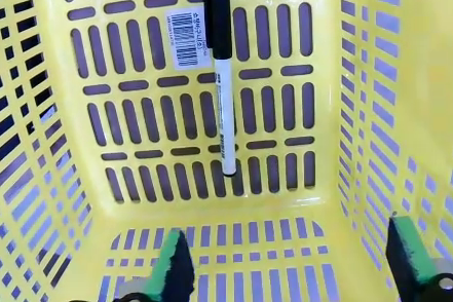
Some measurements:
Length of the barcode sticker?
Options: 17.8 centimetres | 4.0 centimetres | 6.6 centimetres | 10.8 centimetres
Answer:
4.0 centimetres
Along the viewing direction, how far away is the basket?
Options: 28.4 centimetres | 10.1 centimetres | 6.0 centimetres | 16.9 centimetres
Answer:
16.9 centimetres
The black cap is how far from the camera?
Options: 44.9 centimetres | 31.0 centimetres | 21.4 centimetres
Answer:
21.4 centimetres
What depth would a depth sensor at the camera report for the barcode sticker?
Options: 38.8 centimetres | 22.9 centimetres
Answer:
22.9 centimetres
